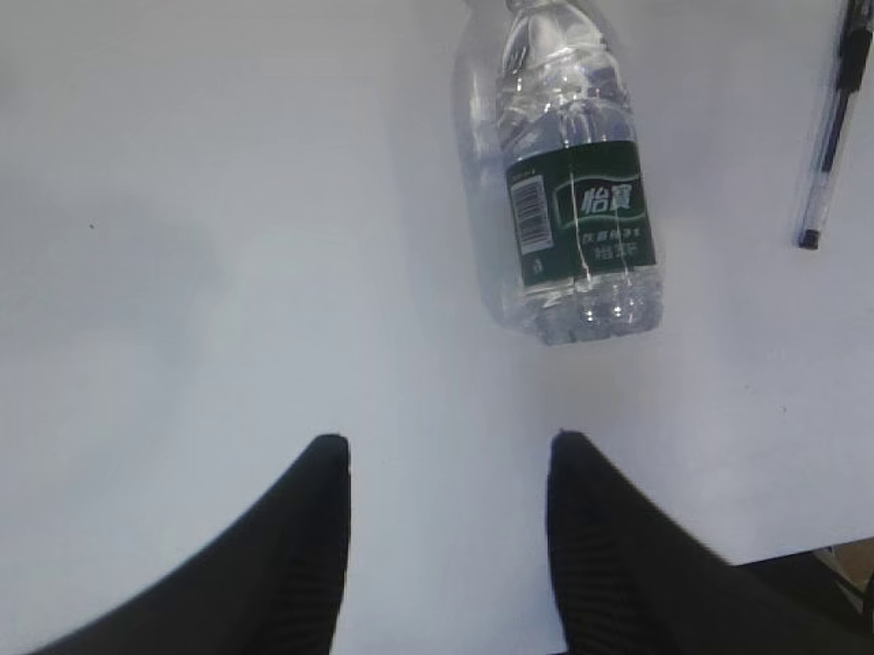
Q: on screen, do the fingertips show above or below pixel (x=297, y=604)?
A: above
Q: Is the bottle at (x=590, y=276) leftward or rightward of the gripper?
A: right
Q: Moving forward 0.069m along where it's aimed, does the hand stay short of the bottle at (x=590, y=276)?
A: yep
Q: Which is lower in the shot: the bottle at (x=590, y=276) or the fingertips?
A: the fingertips
